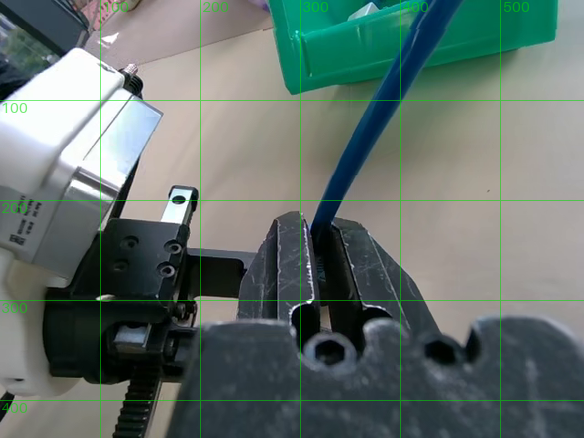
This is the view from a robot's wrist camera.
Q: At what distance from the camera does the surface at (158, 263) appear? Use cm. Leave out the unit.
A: 11.7
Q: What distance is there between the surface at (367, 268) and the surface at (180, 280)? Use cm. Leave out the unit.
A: 7.7
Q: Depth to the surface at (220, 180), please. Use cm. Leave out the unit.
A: 24.8
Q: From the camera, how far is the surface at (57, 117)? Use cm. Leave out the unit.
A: 7.5
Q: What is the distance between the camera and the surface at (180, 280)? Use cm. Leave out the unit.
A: 12.7
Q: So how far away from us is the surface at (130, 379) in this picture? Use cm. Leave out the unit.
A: 12.4
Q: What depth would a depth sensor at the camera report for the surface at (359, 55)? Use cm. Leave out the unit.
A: 18.2
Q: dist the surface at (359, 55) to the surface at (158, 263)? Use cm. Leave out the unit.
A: 14.1
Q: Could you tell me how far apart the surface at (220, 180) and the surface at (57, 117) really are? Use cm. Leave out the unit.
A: 17.3
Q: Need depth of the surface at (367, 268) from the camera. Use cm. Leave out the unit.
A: 7.3
